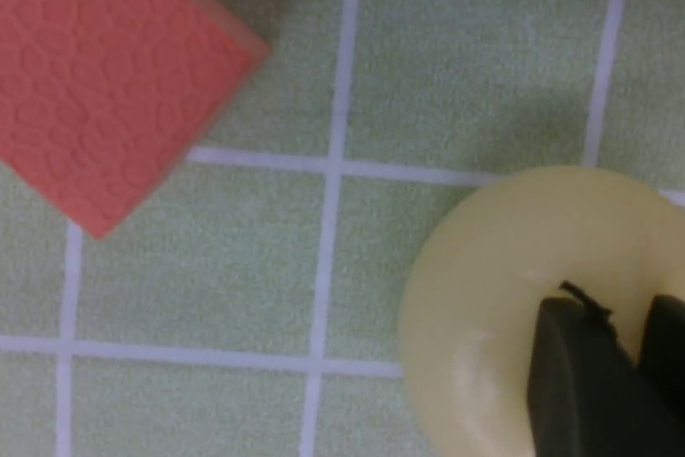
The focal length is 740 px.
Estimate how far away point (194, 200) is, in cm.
14.0
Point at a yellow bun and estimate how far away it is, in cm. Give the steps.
Position in the image: (566, 223)
Endpoints: (407, 390), (673, 205)
Size in pixels = √((673 − 407)² + (390 − 205)²) = 324 px
Actual size ≈ 5.2 cm
Depth = focal length × actual size ÷ size in pixels = 740 × 5.2 ÷ 324 = 11.9 cm
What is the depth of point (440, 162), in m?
0.141
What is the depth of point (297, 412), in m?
0.147
